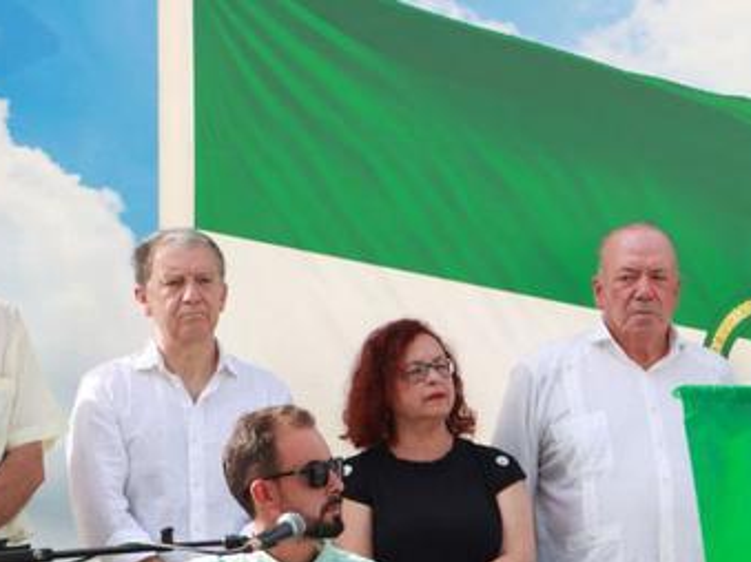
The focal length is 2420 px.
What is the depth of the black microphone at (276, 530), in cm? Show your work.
Edges: (243, 545), (305, 521)
Real size parallel to the image plane ~ 12.1 cm
Size in the image = sqrt((305 - 243)**2 + (545 - 521)**2) = 66 px
Distance = focal length * real size / size in the image = 2420 * 12.1 / 66 = 443.7 cm
